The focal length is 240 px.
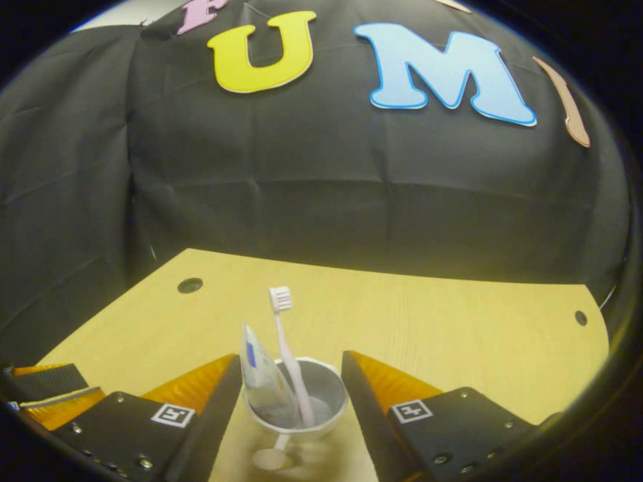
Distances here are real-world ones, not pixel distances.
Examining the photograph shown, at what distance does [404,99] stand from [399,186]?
216mm

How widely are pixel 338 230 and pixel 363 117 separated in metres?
0.288

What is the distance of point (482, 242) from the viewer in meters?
0.422

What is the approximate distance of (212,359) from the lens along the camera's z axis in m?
0.251

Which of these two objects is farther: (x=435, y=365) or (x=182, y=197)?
(x=182, y=197)

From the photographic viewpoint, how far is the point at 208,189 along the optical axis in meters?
0.578

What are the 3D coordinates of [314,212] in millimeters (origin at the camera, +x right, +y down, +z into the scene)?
(-16, -74, 532)

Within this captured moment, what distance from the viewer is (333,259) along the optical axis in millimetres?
562

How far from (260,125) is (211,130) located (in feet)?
0.482

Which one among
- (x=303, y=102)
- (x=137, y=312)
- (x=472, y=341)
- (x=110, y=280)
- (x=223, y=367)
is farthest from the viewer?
(x=110, y=280)

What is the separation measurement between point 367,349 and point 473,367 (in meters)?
0.161

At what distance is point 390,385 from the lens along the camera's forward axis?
0.095 m

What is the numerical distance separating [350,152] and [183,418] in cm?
51.2

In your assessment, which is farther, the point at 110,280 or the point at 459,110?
the point at 110,280

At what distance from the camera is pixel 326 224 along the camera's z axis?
535mm

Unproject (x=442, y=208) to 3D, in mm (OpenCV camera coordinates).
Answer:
(249, -76, 436)

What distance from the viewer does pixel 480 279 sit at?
1.473 ft

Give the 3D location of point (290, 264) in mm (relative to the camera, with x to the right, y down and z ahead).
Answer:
(-66, 57, 503)

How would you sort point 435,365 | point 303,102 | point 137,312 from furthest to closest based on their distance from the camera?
point 303,102 → point 137,312 → point 435,365

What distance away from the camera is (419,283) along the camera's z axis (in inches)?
16.79

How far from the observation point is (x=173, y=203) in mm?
620

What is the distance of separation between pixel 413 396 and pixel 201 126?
0.708m

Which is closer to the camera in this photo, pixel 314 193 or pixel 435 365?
pixel 435 365
